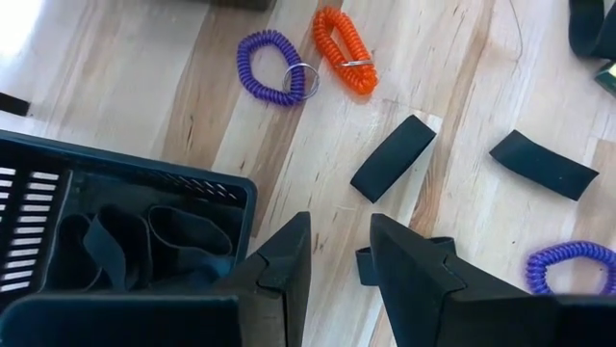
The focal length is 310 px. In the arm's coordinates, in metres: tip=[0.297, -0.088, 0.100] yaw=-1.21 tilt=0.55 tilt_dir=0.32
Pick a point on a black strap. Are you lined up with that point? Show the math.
Black strap: pixel (405, 144)
Where the gripper would land: (322, 234)
Error right in the image: about 0.050 m
Error up in the image: about 0.054 m
Image right, in the arm's axes = (cos(yaw), sin(yaw)) = (cos(-1.21), sin(-1.21)) = (0.353, -0.936)
Image up, in the arm's axes = (-sin(yaw), cos(yaw)) = (0.936, 0.353)
Move = error right * image right + error up * image up = 0.050 * (0.353, -0.936) + 0.054 * (0.936, 0.353) = (0.068, -0.028) m
New position = tip + move = (0.297, -0.088) + (0.068, -0.028) = (0.365, -0.116) m
Distance to move = sqrt(0.068^2 + (-0.028)^2) = 0.074 m
Lined up (within 0.02 m)? 0.074 >= 0.02, so no
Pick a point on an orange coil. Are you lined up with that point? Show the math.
Orange coil: pixel (358, 76)
Where the gripper would land: (322, 234)
Error right in the image: about 0.022 m
Error up in the image: about 0.095 m
Image right, in the arm's axes = (cos(yaw), sin(yaw)) = (cos(-1.21), sin(-1.21)) = (0.353, -0.936)
Image up, in the arm's axes = (-sin(yaw), cos(yaw)) = (0.936, 0.353)
Move = error right * image right + error up * image up = 0.022 * (0.353, -0.936) + 0.095 * (0.936, 0.353) = (0.097, 0.013) m
New position = tip + move = (0.297, -0.088) + (0.097, 0.013) = (0.394, -0.075) m
Distance to move = sqrt(0.097^2 + 0.013^2) = 0.098 m
Lined up (within 0.02 m)? 0.098 >= 0.02, so no
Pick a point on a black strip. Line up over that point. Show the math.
Black strip: pixel (531, 160)
Where the gripper would land: (322, 234)
Error right in the image: about 0.119 m
Error up in the image: about 0.041 m
Image right, in the arm's axes = (cos(yaw), sin(yaw)) = (cos(-1.21), sin(-1.21)) = (0.353, -0.936)
Image up, in the arm's axes = (-sin(yaw), cos(yaw)) = (0.936, 0.353)
Move = error right * image right + error up * image up = 0.119 * (0.353, -0.936) + 0.041 * (0.936, 0.353) = (0.080, -0.097) m
New position = tip + move = (0.297, -0.088) + (0.080, -0.097) = (0.377, -0.185) m
Distance to move = sqrt(0.080^2 + (-0.097)^2) = 0.126 m
Lined up already (within 0.02 m)? 0.126 >= 0.02, so no
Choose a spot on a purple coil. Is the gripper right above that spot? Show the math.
Purple coil: pixel (268, 38)
Where the gripper would land: (322, 234)
Error right in the image: about -0.036 m
Error up in the image: about 0.127 m
Image right, in the arm's axes = (cos(yaw), sin(yaw)) = (cos(-1.21), sin(-1.21)) = (0.353, -0.936)
Image up, in the arm's axes = (-sin(yaw), cos(yaw)) = (0.936, 0.353)
Move = error right * image right + error up * image up = -0.036 * (0.353, -0.936) + 0.127 * (0.936, 0.353) = (0.106, 0.079) m
New position = tip + move = (0.297, -0.088) + (0.106, 0.079) = (0.403, -0.009) m
Distance to move = sqrt(0.106^2 + 0.079^2) = 0.132 m
Lined up (within 0.02 m)? 0.132 >= 0.02, so no
